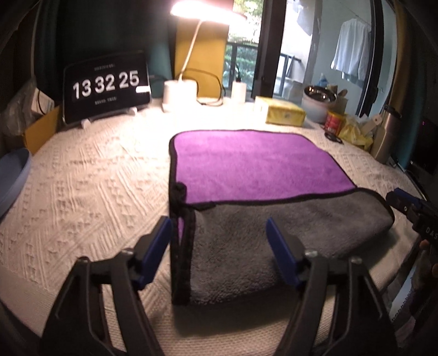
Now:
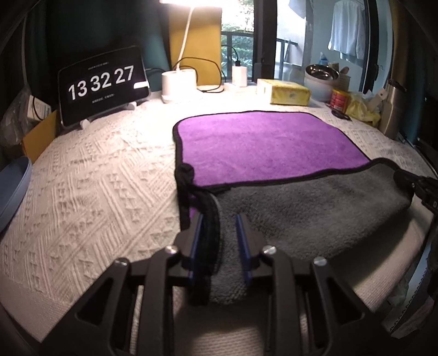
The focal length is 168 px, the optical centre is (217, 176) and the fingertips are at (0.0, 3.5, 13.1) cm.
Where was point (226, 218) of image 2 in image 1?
[208, 233]
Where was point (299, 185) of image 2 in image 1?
[279, 207]
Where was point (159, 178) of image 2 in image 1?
[153, 189]
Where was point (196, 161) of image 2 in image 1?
[188, 176]
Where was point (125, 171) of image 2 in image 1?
[122, 179]
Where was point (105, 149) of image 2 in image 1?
[104, 154]
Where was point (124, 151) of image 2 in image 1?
[122, 158]
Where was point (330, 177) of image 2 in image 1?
[310, 201]
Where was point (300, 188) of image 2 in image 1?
[280, 210]
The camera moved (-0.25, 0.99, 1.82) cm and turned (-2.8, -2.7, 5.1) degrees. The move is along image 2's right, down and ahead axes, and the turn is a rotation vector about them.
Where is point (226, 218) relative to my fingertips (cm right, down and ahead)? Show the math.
In image 1: (208, 233)
Lens distortion: small
Without the rotation = (208, 233) rotated by (2.8, 2.7, -5.1) degrees = (221, 224)
Parallax in y = 224 - 218 = 6 px, too small to triangulate
Depth: about 12.2 cm
Right of the camera = (x - centre x) * depth / focal length = (226 - 217) * 12.2 / 168 = 0.7 cm
Down from the camera = (y - centre y) * depth / focal length = (218 - 176) * 12.2 / 168 = 3.0 cm
From the fingertips = (right, down, depth) - fingertips = (0.7, 3.0, 12.2) - (0.0, 3.5, 13.1) = (0.7, -0.5, -0.9) cm
Would the fingertips close on that exact spot? yes
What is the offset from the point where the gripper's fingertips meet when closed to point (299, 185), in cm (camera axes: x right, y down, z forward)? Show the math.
In image 1: (279, 207)
Lens distortion: small
Without the rotation = (279, 207) rotated by (2.8, 2.7, -5.1) degrees = (290, 193)
Parallax in x = 290 - 299 = -9 px, too small to triangulate
Depth: about 14.9 cm
Right of the camera: about 7.9 cm
Down from the camera: about 0.9 cm
From the fingertips = (right, down, depth) - fingertips = (7.9, 0.9, 14.9) - (0.0, 3.5, 13.1) = (7.9, -2.6, 1.8) cm
Would the fingertips close on that exact spot? no
